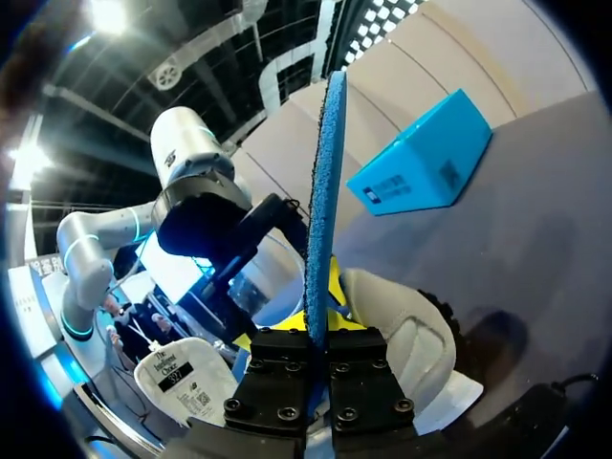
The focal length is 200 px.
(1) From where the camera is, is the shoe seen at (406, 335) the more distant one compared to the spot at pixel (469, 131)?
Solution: No
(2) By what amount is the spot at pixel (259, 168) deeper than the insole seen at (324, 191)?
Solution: Estimated 172.6 centimetres.
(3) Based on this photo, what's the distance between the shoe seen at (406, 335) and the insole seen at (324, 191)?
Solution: About 7.8 centimetres, straight-line.
